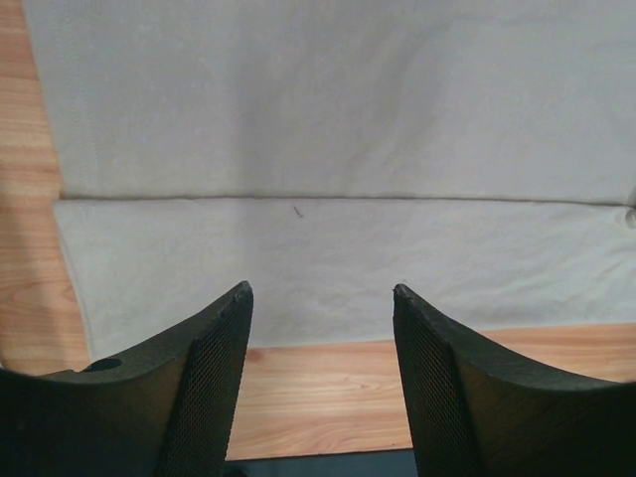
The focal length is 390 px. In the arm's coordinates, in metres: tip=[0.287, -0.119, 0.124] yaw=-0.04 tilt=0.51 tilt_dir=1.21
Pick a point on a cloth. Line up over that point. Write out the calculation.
Cloth: pixel (323, 260)
Where the gripper would land: (293, 209)
Offset right in the picture ~ 0.021 m
Offset up in the picture ~ -0.039 m
Picture right, in the arm's axes = (cos(yaw), sin(yaw)) = (cos(-0.04), sin(-0.04)) = (0.999, -0.040)
Picture up, in the arm's axes = (-sin(yaw), cos(yaw)) = (0.040, 0.999)
Move = offset right * picture right + offset up * picture up = 0.021 * (0.999, -0.040) + (-0.039) * (0.040, 0.999) = (0.019, -0.040) m
Target = tip + move = (0.287, -0.119) + (0.019, -0.040) = (0.306, -0.159) m
Length of the move = sqrt(0.019**2 + (-0.040)**2) = 0.044 m
Lined up already (within 0.02 m)? 0.044 >= 0.02, so no
